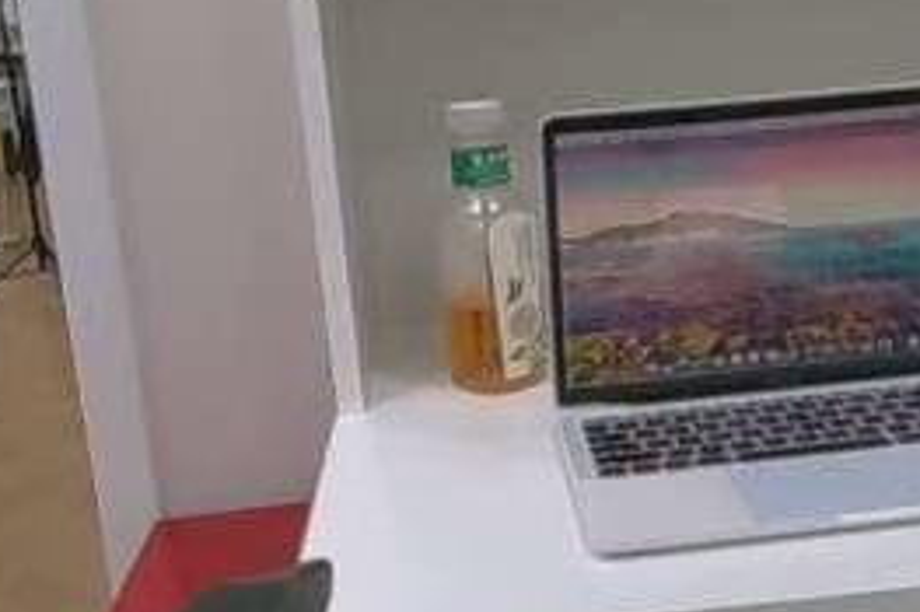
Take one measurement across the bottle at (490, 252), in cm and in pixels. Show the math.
True size ≈ 20.3 cm
Edge pixels: (480, 101), (500, 394)
Size in pixels = √((500 − 480)² + (394 − 101)²) = 294 px
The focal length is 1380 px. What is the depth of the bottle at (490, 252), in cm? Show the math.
Depth = focal length × true size / size in pixels = 1380 × 20.3 / 294 = 95.3 cm
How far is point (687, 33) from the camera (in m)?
1.146
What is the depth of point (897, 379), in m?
0.900
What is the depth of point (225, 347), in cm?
117.9
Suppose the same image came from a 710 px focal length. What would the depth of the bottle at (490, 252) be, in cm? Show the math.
Depth = focal length × true size / size in pixels = 710 × 20.3 / 294 = 49.0 cm
